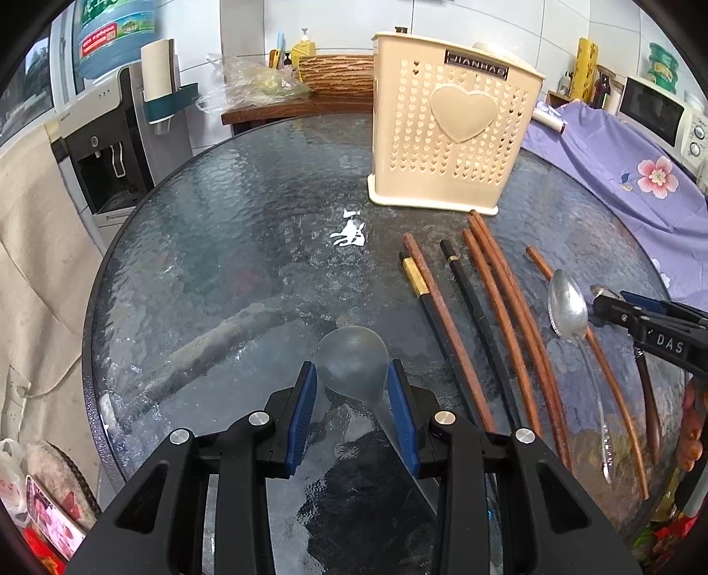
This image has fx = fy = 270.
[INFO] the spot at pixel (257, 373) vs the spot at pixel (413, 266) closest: spot at pixel (257, 373)
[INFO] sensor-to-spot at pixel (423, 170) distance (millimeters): 213
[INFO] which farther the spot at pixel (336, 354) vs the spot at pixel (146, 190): spot at pixel (146, 190)
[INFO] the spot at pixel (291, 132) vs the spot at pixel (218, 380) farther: spot at pixel (291, 132)
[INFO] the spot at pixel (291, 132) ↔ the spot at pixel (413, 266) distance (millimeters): 369
